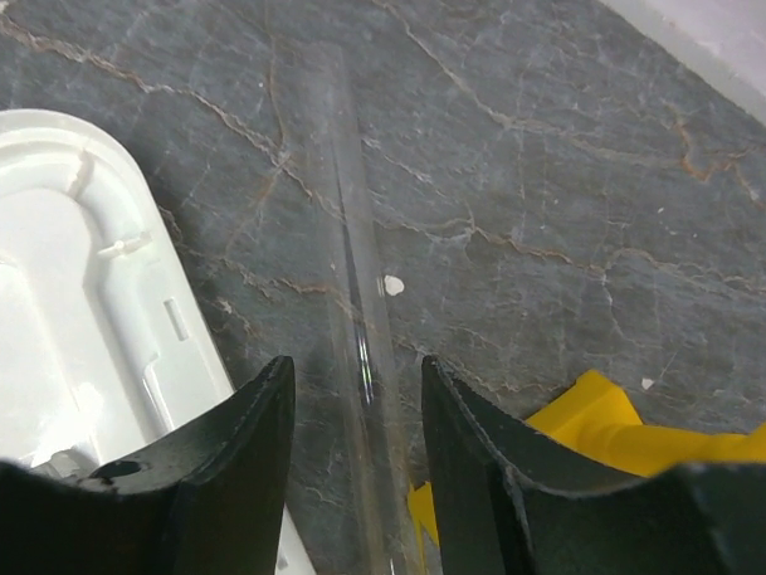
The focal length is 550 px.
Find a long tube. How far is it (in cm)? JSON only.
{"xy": [333, 175], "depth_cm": 18.6}
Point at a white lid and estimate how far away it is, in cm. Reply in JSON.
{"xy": [23, 346], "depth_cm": 15.7}
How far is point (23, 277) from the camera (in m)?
0.158
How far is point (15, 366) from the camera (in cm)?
15.5
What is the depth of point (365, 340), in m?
0.178
